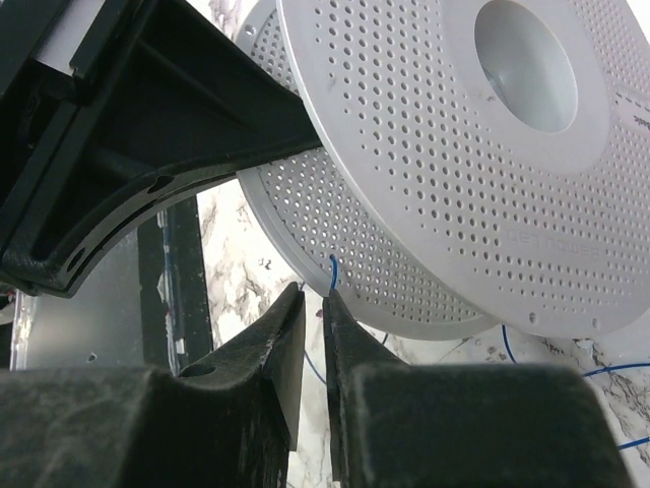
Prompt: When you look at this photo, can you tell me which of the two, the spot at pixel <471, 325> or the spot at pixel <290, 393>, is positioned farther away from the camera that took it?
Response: the spot at pixel <471, 325>

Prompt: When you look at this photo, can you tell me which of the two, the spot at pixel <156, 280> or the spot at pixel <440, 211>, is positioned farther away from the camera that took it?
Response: the spot at pixel <156, 280>

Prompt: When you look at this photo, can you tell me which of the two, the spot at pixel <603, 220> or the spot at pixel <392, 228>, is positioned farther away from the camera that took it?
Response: the spot at pixel <603, 220>

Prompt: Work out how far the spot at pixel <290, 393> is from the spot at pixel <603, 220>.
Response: approximately 12.4 centimeters

